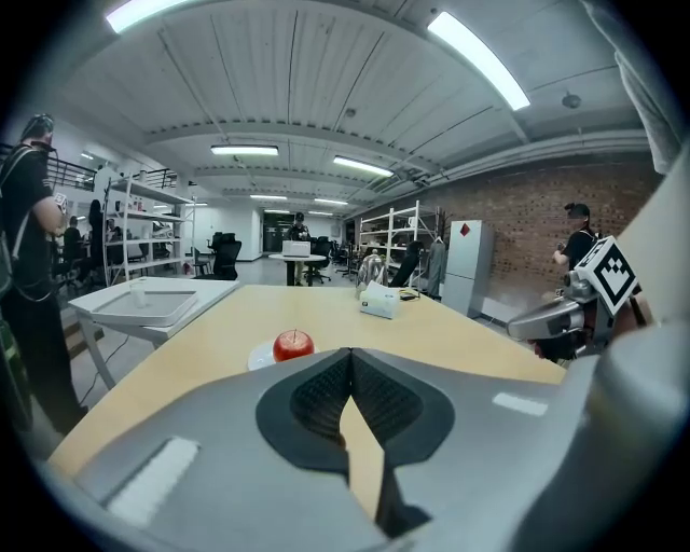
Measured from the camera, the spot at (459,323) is 52 centimeters away.
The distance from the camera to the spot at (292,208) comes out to 489 centimeters.
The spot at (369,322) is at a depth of 52 centimeters.
